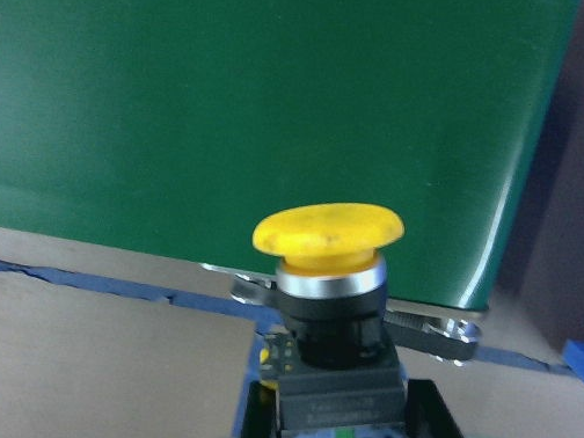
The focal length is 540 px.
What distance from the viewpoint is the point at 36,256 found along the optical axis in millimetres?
310

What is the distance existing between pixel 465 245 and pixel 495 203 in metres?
0.022

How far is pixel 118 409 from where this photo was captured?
33.4 cm

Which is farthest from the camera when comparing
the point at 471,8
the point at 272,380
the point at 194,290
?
the point at 194,290

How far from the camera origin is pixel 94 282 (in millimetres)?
315

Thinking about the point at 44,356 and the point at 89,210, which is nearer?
the point at 89,210

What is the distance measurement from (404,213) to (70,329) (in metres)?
0.211

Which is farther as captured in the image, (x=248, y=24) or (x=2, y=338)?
(x=2, y=338)

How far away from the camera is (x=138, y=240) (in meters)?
0.235

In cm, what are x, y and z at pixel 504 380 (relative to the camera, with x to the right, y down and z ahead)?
(13.2, 10.1, 33.3)

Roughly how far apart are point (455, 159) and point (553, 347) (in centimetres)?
16.8

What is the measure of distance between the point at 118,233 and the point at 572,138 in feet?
0.806

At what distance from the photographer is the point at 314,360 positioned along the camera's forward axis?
14.7cm

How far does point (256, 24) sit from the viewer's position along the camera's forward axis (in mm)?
217

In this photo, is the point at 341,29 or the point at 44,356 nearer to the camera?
the point at 341,29

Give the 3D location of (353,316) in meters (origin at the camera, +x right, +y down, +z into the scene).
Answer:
(0.017, 0.027, 0.146)

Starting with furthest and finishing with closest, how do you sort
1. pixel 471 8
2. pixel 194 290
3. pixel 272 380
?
pixel 194 290, pixel 471 8, pixel 272 380

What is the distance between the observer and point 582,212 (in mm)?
308

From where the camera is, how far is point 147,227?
23.4 centimetres

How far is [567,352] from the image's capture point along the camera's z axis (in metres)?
0.322

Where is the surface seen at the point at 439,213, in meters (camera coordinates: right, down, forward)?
(0.065, -0.002, 0.236)

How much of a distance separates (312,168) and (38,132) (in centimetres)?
11.5

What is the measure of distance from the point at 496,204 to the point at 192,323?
185 mm
